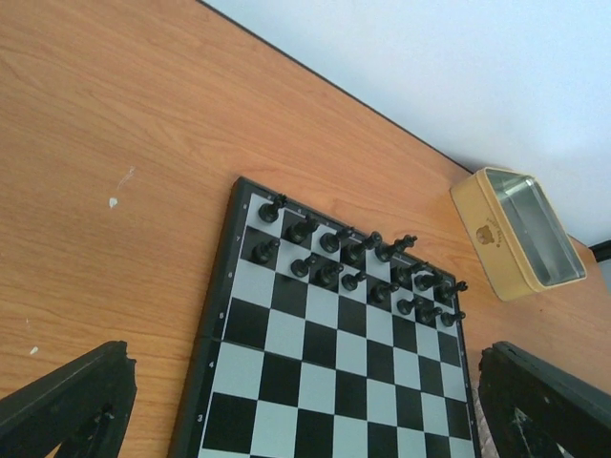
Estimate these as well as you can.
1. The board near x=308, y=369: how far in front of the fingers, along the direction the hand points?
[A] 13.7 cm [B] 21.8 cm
A
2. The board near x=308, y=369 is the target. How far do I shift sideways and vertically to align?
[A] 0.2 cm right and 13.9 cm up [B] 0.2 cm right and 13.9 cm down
B
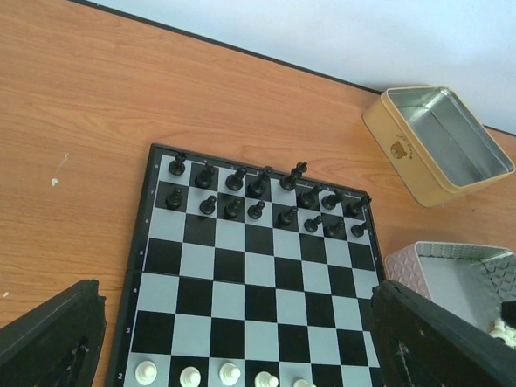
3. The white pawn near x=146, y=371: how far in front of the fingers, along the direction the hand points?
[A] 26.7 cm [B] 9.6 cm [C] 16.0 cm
B
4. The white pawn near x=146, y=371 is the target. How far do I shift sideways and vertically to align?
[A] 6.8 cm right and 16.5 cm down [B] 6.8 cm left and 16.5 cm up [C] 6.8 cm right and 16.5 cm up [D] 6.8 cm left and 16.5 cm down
D
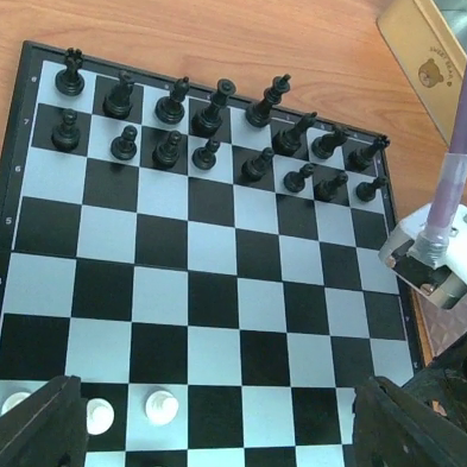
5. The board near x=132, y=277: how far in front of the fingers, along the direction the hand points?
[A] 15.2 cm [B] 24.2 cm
A
